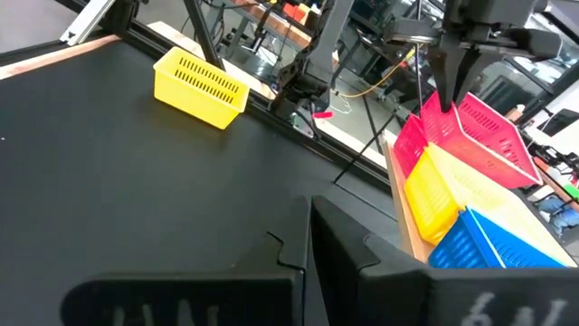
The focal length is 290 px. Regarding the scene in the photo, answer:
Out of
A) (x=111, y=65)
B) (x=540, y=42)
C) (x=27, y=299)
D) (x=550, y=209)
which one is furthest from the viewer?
(x=550, y=209)

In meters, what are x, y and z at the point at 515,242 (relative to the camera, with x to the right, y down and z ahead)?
(0.206, 0.074, 0.266)

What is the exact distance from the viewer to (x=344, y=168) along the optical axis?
26.13 inches

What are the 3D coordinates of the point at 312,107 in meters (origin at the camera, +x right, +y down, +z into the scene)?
(0.056, -0.130, 0.712)

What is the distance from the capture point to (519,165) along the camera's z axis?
39.0 cm

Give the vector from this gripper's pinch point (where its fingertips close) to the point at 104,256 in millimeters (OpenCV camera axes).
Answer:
(-183, 71, 163)

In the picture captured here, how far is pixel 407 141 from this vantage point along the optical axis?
440mm

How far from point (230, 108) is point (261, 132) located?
0.115m

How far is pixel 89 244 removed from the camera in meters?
0.273

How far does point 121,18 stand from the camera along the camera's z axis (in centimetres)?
56.5

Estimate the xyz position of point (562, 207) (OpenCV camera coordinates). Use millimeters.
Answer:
(2435, 417, 2599)

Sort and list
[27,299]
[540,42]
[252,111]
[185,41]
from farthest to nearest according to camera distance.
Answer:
1. [185,41]
2. [252,111]
3. [540,42]
4. [27,299]

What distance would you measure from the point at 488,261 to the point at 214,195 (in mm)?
314

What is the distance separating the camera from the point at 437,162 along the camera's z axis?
1.080ft

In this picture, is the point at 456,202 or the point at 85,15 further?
the point at 85,15

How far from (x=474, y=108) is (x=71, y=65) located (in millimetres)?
614

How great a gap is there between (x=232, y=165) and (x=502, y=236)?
14.05 inches

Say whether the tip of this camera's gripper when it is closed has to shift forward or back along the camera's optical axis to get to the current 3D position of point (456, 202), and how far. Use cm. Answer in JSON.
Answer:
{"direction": "forward", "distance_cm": 16.8}

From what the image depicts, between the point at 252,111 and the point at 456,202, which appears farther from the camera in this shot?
the point at 252,111

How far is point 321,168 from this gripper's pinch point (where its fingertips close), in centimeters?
50.7

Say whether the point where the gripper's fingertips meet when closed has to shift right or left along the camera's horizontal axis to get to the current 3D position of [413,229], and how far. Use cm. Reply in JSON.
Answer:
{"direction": "right", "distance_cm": 12.4}

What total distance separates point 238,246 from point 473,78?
35.0cm

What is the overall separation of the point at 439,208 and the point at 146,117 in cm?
41.3

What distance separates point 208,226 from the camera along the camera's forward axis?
359 millimetres

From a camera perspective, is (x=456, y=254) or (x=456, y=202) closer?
(x=456, y=254)

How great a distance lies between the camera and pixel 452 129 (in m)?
0.352

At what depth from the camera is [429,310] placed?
3.8 centimetres
